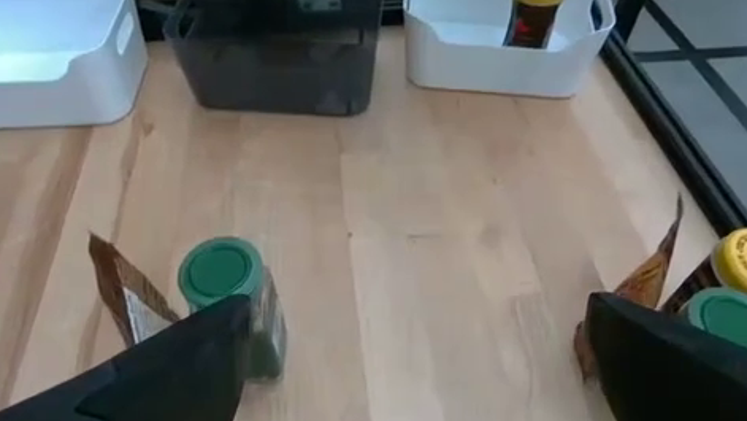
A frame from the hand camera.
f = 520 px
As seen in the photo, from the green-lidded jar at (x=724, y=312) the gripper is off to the left.
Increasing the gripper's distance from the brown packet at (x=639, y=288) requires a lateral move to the left.
